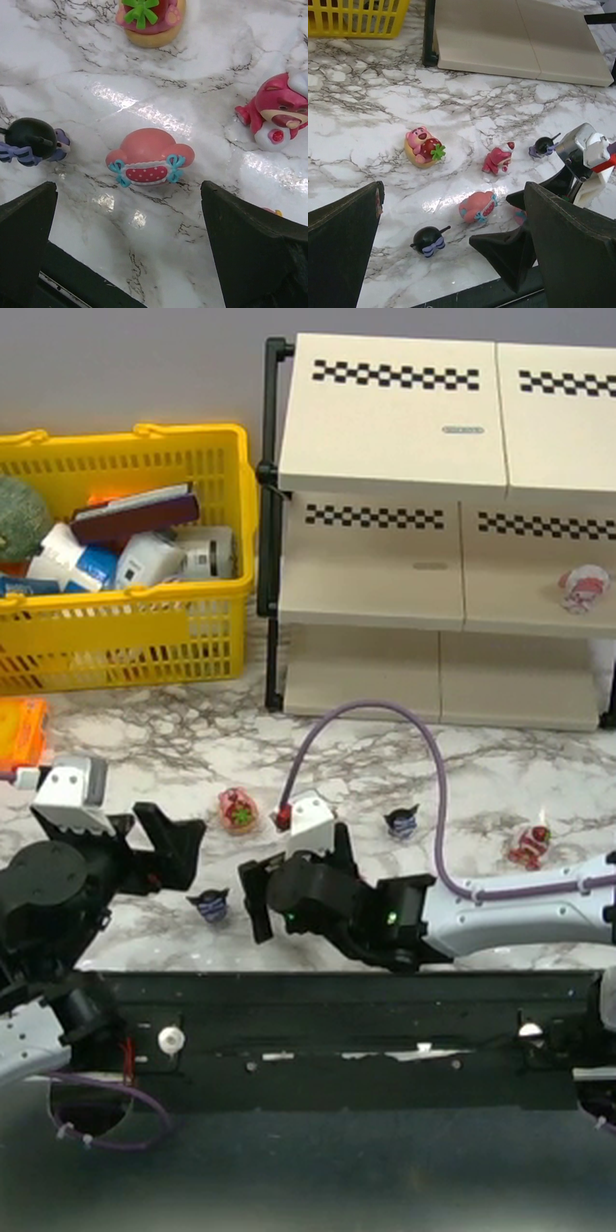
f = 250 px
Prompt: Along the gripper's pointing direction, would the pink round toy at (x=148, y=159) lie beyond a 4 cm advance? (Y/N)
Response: N

